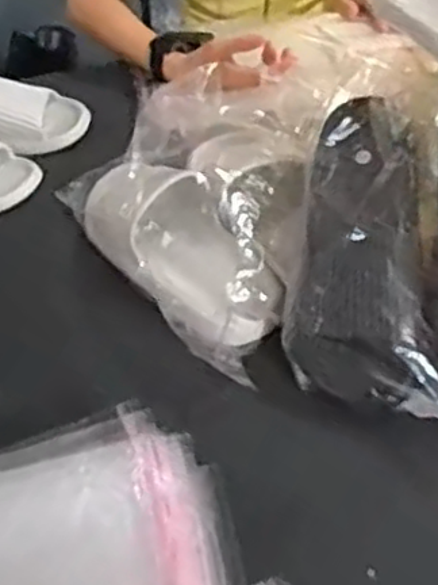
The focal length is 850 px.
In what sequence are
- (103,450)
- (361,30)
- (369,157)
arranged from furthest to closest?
(361,30) > (369,157) > (103,450)

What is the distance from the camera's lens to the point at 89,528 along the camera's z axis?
0.58 meters

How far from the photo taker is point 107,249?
0.81 m

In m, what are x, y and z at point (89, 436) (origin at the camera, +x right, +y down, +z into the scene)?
(-0.095, 0.104, 0.632)

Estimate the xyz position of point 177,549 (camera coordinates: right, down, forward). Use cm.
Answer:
(-2.7, 16.7, 57.7)

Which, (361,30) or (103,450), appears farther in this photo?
(361,30)

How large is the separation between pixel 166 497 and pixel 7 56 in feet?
4.19

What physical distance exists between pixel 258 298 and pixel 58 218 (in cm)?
28.5

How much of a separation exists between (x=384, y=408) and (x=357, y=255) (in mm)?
124

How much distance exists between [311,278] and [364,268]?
46mm

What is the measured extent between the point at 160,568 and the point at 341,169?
1.155ft

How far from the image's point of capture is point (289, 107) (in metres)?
0.87

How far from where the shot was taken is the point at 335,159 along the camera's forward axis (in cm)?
73.5

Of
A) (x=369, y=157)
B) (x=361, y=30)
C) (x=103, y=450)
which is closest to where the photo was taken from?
(x=103, y=450)

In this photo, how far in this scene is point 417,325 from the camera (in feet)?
2.14

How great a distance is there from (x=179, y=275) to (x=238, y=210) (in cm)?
8.1

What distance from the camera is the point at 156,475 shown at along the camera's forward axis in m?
0.59

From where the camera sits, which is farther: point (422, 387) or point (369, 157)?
point (369, 157)

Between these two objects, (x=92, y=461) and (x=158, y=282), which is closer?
(x=92, y=461)

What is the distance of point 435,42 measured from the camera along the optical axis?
26.22 inches

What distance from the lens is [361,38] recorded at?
1.11 metres

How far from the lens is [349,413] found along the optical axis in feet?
2.29

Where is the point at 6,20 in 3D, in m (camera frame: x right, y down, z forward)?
(-0.409, -0.520, 1.580)
